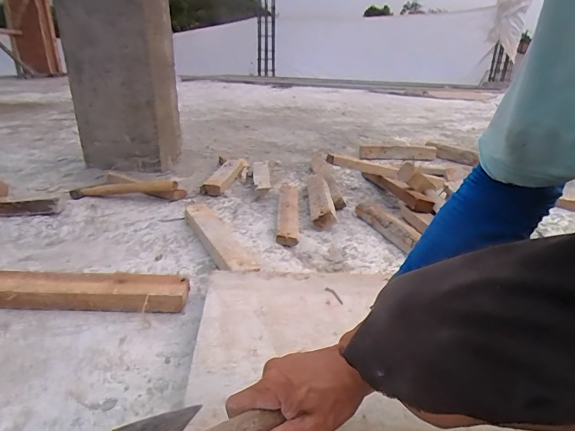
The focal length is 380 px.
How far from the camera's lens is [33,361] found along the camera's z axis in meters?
0.56

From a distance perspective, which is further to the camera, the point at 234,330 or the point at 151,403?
the point at 234,330

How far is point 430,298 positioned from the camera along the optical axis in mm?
277

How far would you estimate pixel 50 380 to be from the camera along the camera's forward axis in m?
0.53

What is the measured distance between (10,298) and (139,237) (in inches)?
12.02

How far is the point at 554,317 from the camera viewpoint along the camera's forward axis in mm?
258

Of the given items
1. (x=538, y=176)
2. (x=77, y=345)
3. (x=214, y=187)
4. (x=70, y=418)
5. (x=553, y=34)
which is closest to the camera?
(x=553, y=34)

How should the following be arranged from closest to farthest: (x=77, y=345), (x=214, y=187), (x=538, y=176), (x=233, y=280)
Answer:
(x=538, y=176), (x=77, y=345), (x=233, y=280), (x=214, y=187)

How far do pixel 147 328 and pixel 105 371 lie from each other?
0.09 metres

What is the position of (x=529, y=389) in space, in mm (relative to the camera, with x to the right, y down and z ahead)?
(156, 112, 246)

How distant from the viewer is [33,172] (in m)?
1.42

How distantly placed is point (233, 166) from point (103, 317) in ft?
2.56

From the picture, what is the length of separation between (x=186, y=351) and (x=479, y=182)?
487mm

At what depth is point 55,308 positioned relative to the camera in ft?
2.17

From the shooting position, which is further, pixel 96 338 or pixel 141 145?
pixel 141 145

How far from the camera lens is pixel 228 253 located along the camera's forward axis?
786 millimetres

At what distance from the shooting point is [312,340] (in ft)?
1.88

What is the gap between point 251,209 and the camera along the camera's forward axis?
1.09 m

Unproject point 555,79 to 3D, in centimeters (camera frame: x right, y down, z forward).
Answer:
(19.9, -10.1, 28.3)

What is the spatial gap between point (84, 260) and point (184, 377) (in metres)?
0.42

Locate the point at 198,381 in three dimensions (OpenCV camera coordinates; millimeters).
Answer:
(-116, 216, 498)

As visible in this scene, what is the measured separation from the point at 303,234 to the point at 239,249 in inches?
8.02

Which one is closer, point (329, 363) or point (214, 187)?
point (329, 363)
